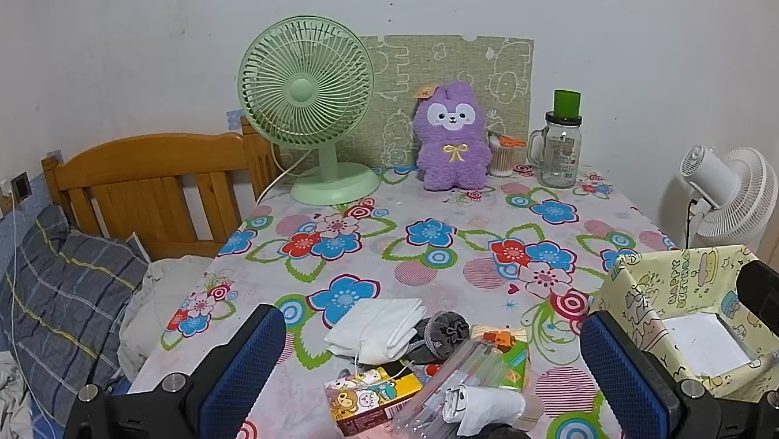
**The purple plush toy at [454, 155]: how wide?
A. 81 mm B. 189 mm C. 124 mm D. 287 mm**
C. 124 mm

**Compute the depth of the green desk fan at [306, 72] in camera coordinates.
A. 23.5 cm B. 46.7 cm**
B. 46.7 cm

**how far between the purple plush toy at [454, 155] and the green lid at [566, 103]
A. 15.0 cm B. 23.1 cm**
B. 23.1 cm

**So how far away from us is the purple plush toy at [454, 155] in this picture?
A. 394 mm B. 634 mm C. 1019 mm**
B. 634 mm

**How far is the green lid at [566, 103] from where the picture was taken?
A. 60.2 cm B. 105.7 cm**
A. 60.2 cm

